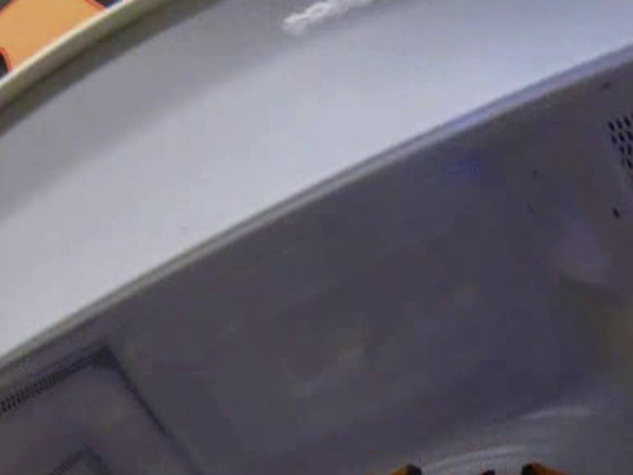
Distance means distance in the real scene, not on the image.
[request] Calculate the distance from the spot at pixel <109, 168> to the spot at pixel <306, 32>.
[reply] 0.027 m
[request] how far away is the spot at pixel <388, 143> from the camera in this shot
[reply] 0.052 m
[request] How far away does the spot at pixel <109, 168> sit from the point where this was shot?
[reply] 0.054 m
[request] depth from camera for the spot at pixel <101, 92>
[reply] 0.054 m
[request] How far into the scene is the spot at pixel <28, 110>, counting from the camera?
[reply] 0.055 m
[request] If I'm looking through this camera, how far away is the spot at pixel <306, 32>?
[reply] 0.050 m
